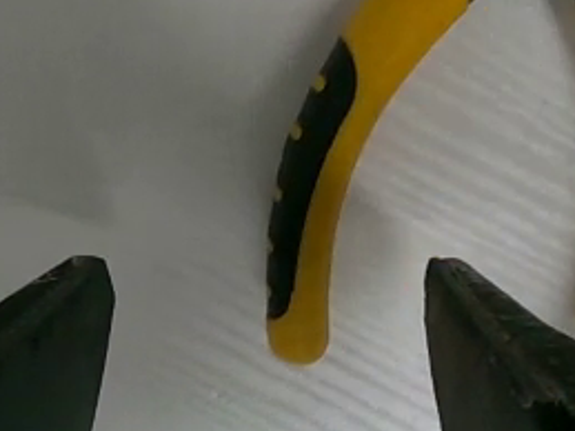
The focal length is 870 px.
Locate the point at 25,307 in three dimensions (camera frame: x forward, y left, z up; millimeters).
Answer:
(117, 35, -12)

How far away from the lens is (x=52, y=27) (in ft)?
0.494

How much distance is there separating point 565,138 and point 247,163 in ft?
0.190

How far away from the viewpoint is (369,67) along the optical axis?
14.2 cm

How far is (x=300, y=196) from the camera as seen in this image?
15.1 centimetres

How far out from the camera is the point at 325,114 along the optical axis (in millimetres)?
145

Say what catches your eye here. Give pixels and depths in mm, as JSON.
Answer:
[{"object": "pliers", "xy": [409, 1], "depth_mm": 138}]

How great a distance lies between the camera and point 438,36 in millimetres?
142

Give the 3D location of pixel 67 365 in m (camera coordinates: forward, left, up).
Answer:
(0.125, 0.031, -0.021)

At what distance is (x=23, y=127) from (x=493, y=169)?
86 mm

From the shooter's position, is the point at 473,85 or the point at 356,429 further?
the point at 356,429

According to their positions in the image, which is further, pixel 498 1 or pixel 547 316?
pixel 547 316

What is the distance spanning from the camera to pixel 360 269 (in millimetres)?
167

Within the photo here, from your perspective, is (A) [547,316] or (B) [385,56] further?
(A) [547,316]

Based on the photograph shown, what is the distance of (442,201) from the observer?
16.2 centimetres

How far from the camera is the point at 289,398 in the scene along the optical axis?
178 mm

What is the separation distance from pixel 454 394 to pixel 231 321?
60 mm

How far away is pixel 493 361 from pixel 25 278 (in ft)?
0.339
